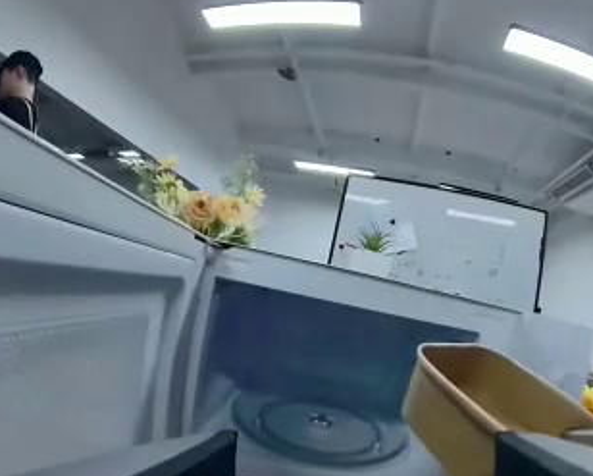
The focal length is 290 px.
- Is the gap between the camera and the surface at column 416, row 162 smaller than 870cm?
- Yes
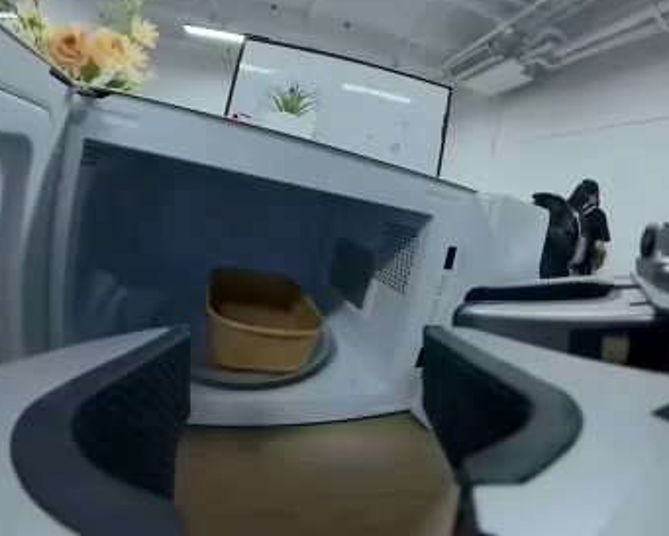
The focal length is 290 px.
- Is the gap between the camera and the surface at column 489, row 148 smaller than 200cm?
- No
